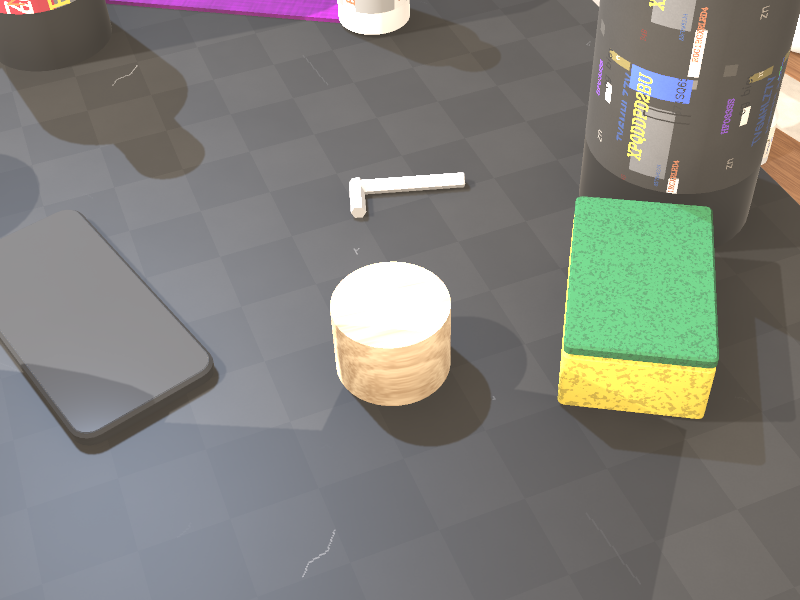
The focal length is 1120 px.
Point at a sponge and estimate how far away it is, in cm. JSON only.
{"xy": [640, 308], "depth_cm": 47.9}
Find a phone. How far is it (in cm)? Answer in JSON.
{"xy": [91, 329], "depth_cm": 52.4}
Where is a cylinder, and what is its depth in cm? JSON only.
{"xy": [391, 333], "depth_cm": 47.5}
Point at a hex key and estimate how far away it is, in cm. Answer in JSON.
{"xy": [398, 186], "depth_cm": 59.5}
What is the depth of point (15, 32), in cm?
67.0
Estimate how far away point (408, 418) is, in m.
0.492
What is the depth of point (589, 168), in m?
0.562
